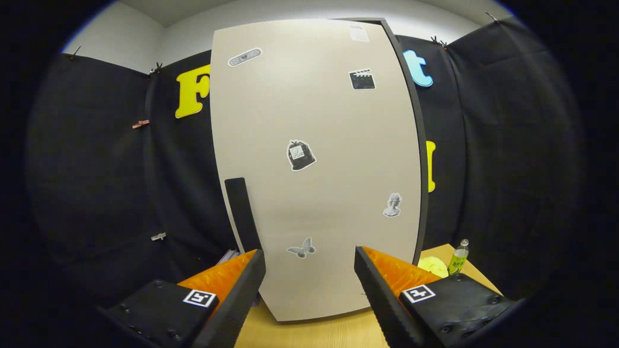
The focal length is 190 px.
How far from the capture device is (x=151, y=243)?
2.279 feet

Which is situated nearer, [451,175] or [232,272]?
[232,272]

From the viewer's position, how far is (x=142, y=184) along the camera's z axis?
724mm

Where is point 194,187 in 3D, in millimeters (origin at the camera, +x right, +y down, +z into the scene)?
(-524, 73, 779)

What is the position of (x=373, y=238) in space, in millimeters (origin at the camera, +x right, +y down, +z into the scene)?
(109, 127, 303)

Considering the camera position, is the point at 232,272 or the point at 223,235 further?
the point at 223,235

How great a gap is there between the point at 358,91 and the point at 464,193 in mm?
964

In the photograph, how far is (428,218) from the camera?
33.66 inches

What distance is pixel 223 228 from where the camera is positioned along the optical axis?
32.03 inches

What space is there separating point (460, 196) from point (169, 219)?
152.1cm

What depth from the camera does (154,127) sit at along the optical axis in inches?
29.42

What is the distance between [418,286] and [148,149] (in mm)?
1137

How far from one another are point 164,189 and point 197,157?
0.27m

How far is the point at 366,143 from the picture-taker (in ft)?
0.93

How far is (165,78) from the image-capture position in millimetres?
746

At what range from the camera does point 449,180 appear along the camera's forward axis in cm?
80.4

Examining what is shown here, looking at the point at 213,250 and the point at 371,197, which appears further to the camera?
the point at 213,250

